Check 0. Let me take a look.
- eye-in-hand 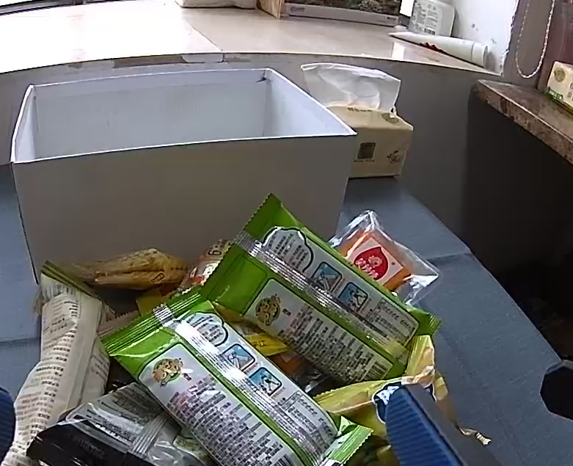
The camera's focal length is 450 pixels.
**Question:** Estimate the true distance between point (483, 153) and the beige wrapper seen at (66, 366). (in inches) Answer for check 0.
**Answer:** 34 in

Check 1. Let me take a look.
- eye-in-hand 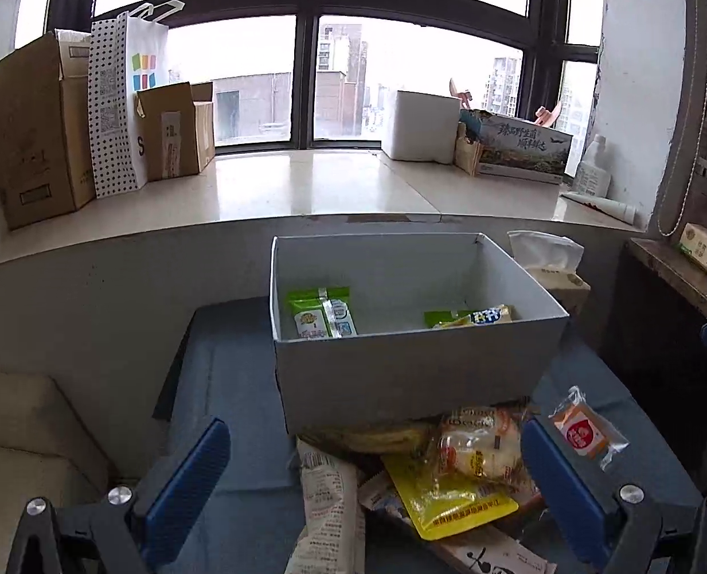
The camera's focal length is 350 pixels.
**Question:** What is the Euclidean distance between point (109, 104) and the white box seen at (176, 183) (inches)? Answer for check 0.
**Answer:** 8 in

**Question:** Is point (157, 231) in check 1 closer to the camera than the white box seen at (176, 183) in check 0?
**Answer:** No

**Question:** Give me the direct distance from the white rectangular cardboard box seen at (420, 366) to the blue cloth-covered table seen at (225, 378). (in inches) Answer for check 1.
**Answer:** 9 in

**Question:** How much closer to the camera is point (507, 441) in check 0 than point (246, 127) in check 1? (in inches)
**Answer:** 24 in

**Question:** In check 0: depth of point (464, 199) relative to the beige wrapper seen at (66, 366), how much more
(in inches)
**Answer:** 27 in

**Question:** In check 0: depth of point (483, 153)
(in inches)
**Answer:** 34 in

